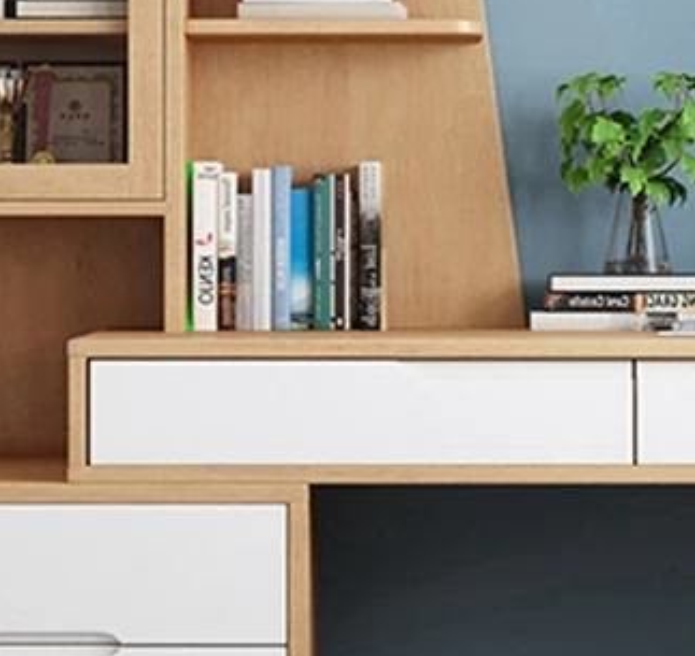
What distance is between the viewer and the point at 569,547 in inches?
115

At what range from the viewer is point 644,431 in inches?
96.1

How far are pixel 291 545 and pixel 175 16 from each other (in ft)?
2.35

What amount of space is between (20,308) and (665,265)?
37.0 inches

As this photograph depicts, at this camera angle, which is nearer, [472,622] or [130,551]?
[130,551]

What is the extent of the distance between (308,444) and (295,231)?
0.40m

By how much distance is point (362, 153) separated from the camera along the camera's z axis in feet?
9.44

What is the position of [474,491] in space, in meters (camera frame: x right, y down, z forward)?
(0.19, 0.24, 2.93)

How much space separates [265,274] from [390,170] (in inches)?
10.7

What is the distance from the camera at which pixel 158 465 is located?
2481 millimetres

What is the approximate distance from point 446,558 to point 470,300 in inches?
15.2

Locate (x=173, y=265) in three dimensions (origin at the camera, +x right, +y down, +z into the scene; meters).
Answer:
(-0.23, -0.08, 2.68)

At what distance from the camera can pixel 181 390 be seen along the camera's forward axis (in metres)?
2.47

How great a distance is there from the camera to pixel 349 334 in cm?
251

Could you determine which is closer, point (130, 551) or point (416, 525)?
point (130, 551)

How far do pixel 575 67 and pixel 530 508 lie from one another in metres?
0.65

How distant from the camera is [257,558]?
2470mm

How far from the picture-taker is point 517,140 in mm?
2886

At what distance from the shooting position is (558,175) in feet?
9.46

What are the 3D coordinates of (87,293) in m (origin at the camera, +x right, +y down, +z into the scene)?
(-0.38, -0.05, 2.92)

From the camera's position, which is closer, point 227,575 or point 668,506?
point 227,575
